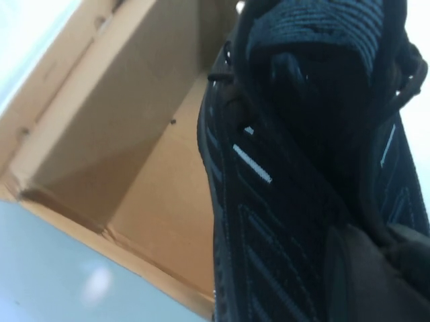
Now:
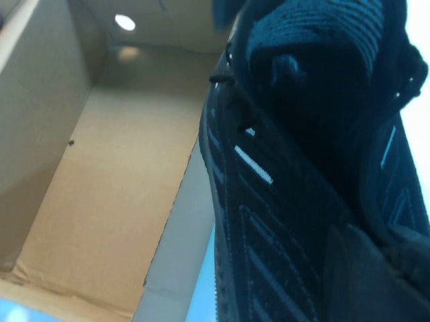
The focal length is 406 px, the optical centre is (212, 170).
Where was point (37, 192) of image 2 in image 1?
[136, 163]
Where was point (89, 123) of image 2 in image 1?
[192, 105]
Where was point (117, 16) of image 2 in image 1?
[238, 3]
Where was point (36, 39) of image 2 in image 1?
[163, 16]
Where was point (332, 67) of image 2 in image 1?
moved
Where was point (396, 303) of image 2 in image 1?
on the gripper
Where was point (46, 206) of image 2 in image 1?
[141, 178]
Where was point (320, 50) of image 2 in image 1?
moved
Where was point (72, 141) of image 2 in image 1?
[174, 121]
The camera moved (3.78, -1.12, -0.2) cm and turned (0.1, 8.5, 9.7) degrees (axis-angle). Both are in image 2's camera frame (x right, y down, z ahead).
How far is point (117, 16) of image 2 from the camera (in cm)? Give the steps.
Match in image 1: (238, 3)
Lens distortion: small
Without the rotation = (238, 3) rotated by (-0.1, -8.5, -9.7) degrees = (149, 6)
Disparity in x = 149 - 117 = 32 px
Pixels from centre = 149 - 212 = -63 px
Depth = (focal length * move right - pixels from centre * move ahead) / disparity = (406 * 3.78 - (-63) * (-0.2)) / 32 = (1534.68 - 12.6) / 32 = 1522.08 / 32 = 47.6 cm
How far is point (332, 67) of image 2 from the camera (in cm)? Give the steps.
Match in image 1: it moved, so can't triangulate
Depth: about 12.9 cm
